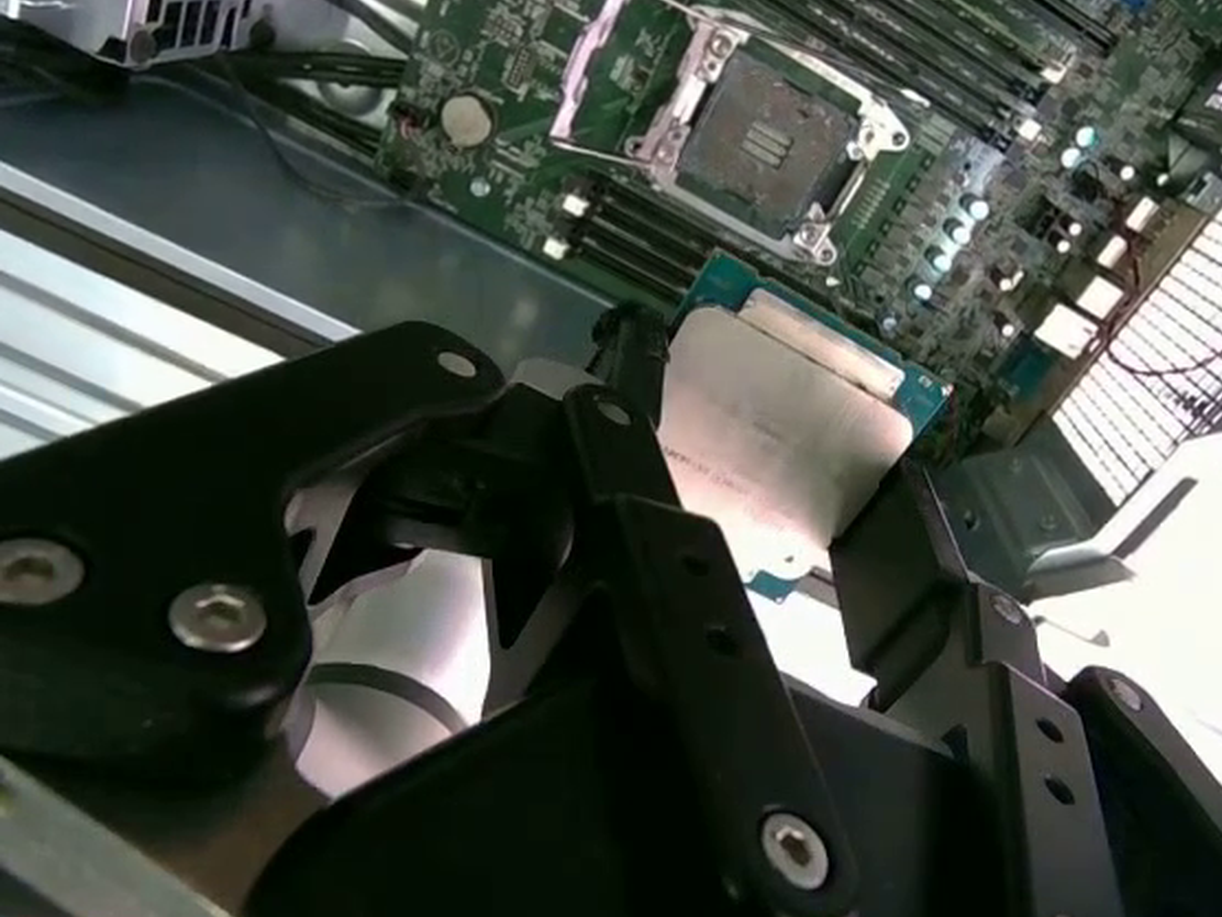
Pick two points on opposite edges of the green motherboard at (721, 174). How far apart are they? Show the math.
True span ≈ 32.7 cm
Edges: (387, 174), (1161, 174)
Span in the image = 1161 − 387 = 774 px
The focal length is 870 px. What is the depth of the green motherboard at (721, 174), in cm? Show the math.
Depth = focal length × true span ÷ span in the image = 870 × 32.7 ÷ 774 = 36.8 cm
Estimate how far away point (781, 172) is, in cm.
36.7
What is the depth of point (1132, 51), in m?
0.343
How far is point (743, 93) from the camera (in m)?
0.351
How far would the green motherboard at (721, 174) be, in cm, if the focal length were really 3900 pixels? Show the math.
Depth = focal length × true span ÷ span in the image = 3900 × 32.7 ÷ 774 = 164.8 cm
